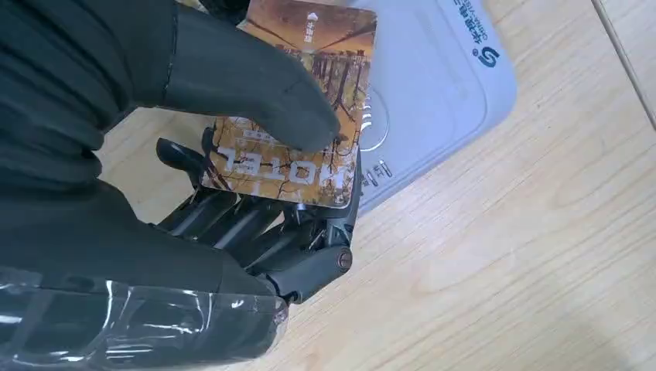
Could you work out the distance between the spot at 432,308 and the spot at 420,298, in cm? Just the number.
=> 1.2
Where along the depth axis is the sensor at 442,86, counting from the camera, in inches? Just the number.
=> 5.5
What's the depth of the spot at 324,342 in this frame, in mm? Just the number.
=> 200
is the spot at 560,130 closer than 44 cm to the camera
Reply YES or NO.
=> YES.
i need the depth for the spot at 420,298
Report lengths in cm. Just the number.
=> 20.2
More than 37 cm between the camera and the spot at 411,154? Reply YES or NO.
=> NO.
